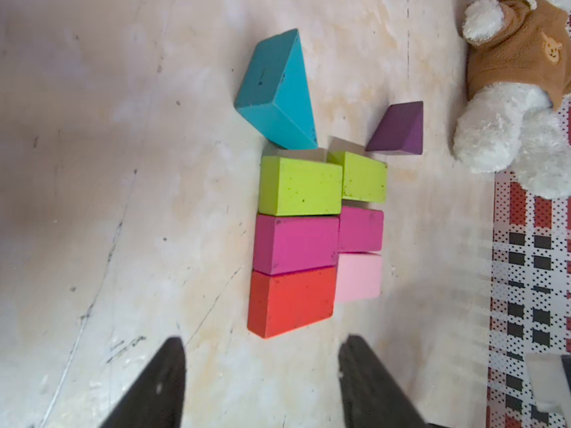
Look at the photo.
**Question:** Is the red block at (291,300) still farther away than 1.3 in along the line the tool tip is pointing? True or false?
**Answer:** True

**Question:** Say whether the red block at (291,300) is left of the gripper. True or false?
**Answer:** False

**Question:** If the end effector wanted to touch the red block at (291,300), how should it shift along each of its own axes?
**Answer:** Right 0.7 in, down 2.3 in, forward 2.8 in

